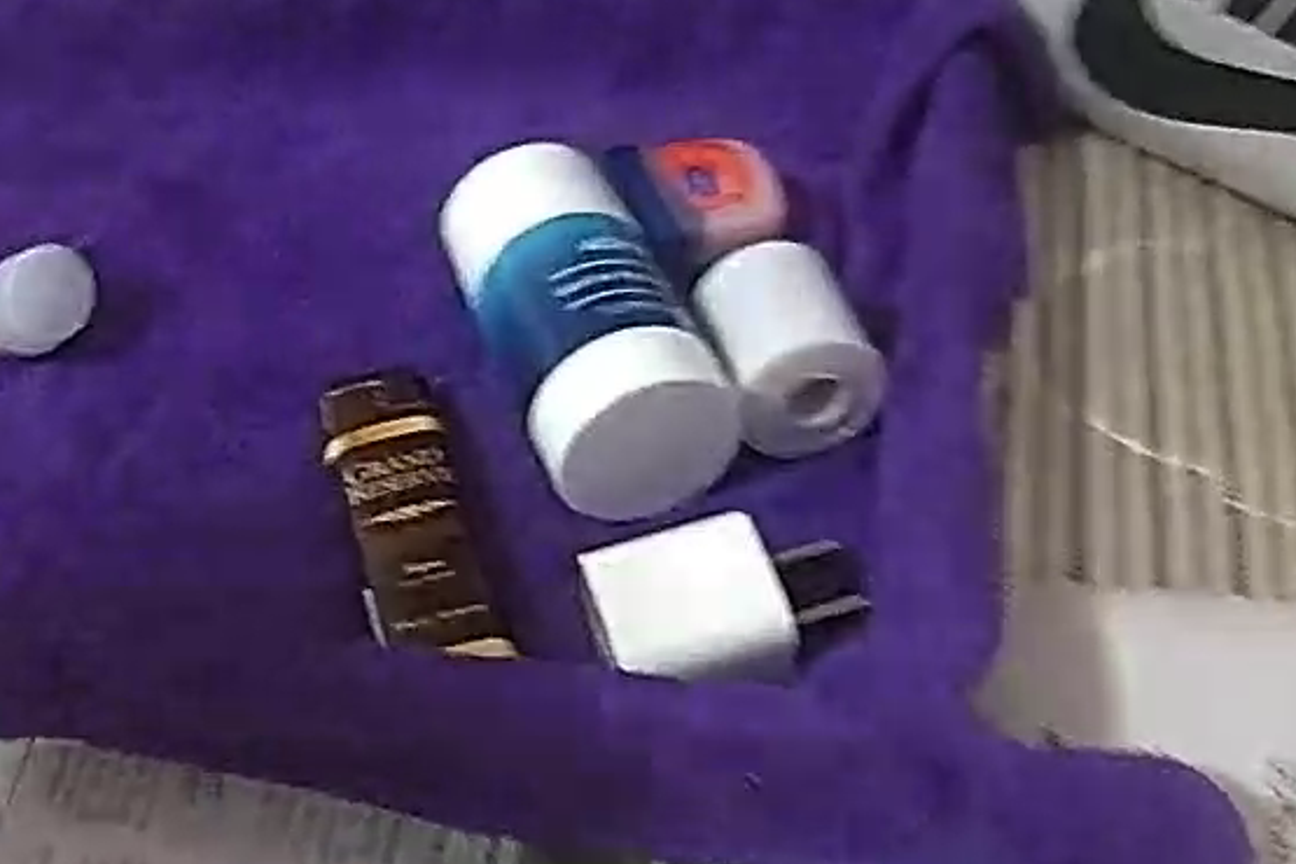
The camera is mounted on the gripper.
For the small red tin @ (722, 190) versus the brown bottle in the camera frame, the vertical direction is up.
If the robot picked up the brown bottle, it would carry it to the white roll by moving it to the right in the frame.
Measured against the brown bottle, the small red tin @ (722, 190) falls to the right in the image.
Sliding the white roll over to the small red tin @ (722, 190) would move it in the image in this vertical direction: up.
